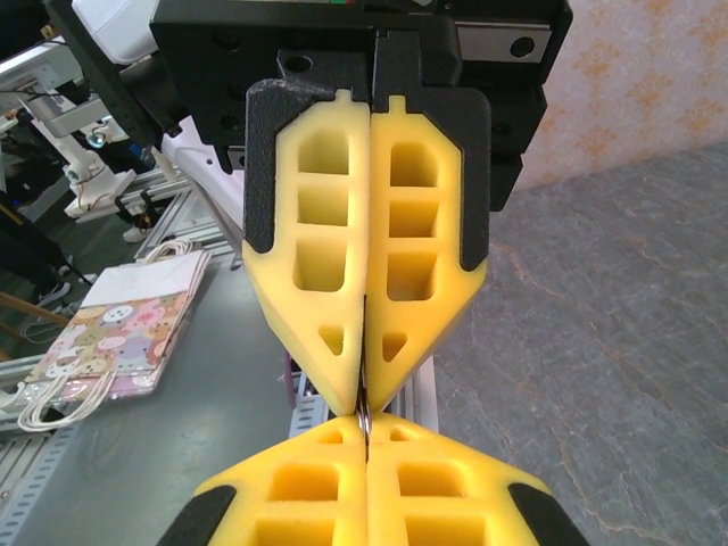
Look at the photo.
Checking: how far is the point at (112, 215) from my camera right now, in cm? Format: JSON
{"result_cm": 320.6}
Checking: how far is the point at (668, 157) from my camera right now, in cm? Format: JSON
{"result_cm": 64.8}
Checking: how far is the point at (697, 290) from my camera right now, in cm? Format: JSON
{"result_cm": 47.2}
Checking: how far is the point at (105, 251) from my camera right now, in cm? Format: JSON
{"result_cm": 285.7}
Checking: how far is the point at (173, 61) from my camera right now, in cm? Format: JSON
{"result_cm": 10.9}
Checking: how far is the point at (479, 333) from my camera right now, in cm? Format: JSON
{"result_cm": 52.2}
